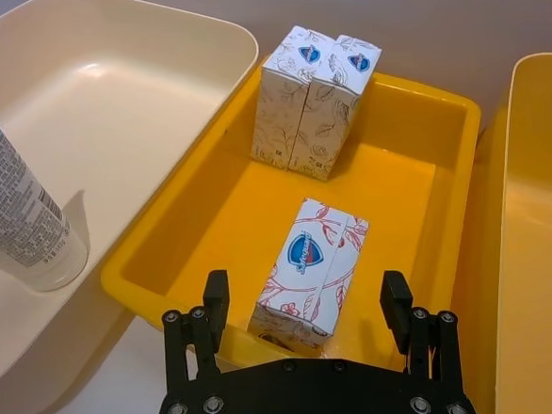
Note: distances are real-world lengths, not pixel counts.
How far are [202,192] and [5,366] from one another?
145 millimetres

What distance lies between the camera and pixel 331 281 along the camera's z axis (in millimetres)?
163

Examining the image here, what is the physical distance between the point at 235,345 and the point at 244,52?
260 millimetres

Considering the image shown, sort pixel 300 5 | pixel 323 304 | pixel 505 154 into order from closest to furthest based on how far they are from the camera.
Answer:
pixel 323 304
pixel 505 154
pixel 300 5

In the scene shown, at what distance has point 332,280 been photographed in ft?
0.538

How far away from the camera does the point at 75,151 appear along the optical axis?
1.147ft

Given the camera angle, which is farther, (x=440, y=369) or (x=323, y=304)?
(x=323, y=304)

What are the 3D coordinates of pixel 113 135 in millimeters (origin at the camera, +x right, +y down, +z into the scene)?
(-157, -69, 361)

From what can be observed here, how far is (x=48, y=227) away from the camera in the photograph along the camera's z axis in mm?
238

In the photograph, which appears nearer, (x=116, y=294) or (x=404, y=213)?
(x=116, y=294)

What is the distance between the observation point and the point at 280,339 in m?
0.182

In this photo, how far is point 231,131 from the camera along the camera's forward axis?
0.274 meters

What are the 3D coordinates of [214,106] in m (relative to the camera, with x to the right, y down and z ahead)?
(-0.063, -0.103, 0.383)

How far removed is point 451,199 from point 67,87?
395 mm

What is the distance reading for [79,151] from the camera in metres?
0.349

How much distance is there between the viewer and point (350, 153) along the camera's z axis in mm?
341

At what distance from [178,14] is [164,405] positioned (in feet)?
1.127

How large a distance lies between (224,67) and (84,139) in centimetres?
15.2

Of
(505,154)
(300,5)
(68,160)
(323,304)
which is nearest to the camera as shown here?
(323,304)

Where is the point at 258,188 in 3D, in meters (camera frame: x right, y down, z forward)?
(-0.015, -0.016, 0.318)

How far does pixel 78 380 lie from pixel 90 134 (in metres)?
0.230

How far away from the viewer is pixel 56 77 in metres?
0.397

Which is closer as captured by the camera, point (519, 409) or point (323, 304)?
point (323, 304)
